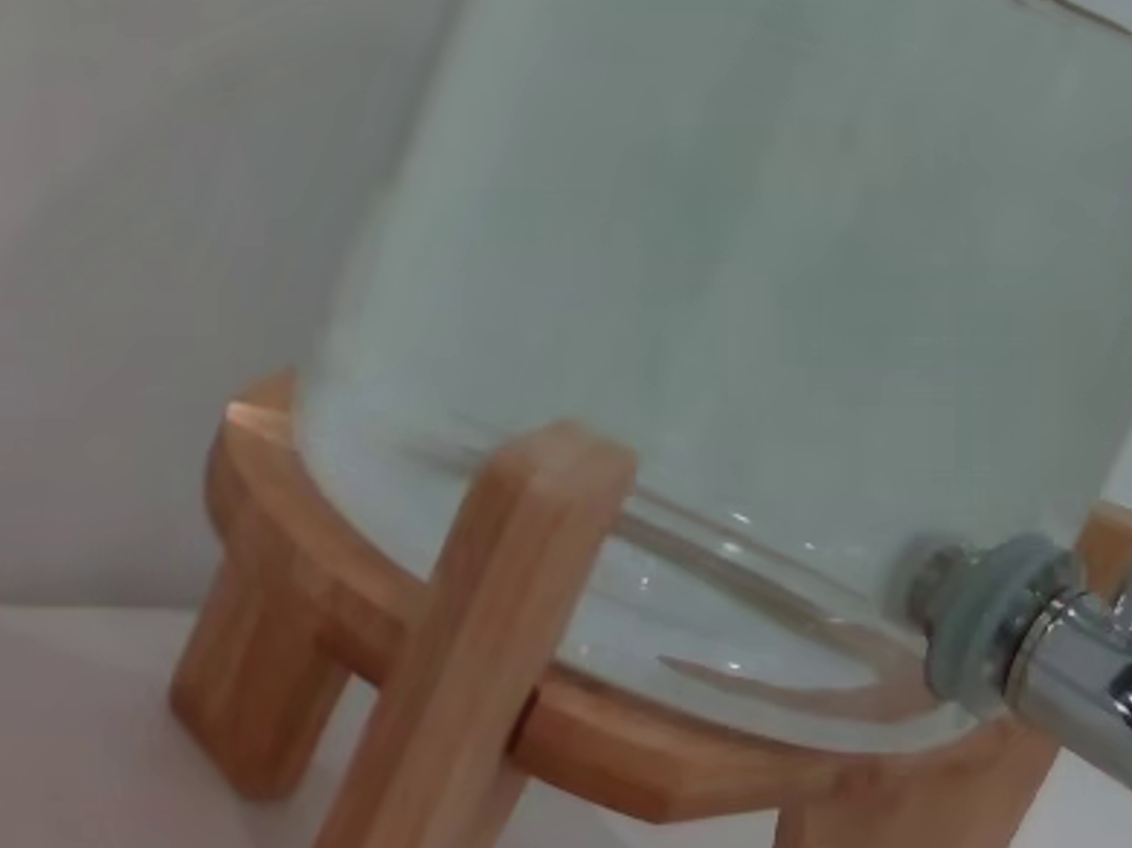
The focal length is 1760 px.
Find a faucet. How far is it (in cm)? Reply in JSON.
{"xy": [1028, 643], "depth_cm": 28.6}
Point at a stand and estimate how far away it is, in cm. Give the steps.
Position in the image: (886, 843)
Edge pixels: (184, 652), (1035, 790)
Size in pixels = √((1035 - 184)² + (790 - 652)²) = 862 px
Real size ≈ 19.4 cm
Depth = focal length · real size / size in pixels = 1760 · 19.4 / 862 = 39.6 cm
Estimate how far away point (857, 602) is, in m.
0.30
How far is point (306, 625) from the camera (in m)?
0.28
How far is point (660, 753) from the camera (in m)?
0.26
